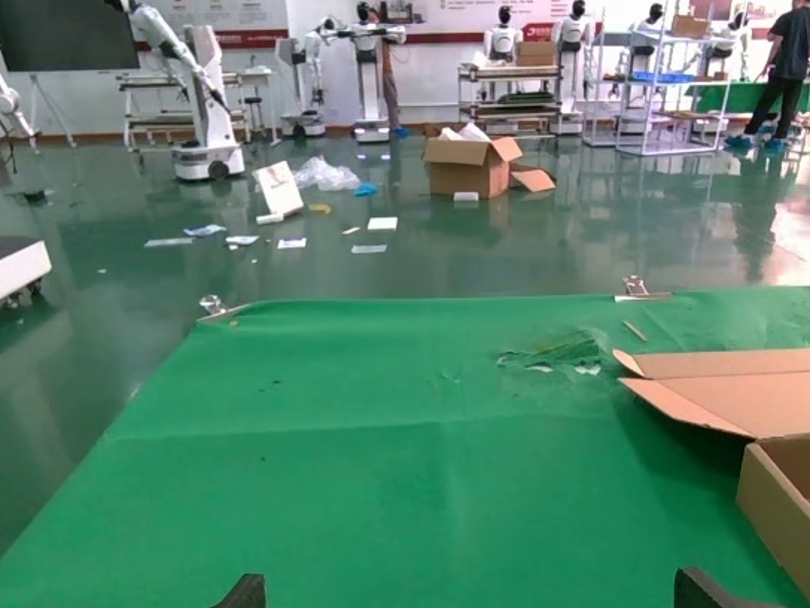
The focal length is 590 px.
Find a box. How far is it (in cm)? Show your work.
Position in the image: (538, 54)
Endpoints: (518, 54), (556, 54)
Size in pixels = 556 − 518 = 38 px
Actual size ≈ 31.7 cm
Depth = focal length × actual size / size in pixels = 590 × 31.7 / 38 = 492.2 cm
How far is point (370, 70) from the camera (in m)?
5.35
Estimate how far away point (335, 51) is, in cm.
534.5
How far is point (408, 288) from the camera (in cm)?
278.5
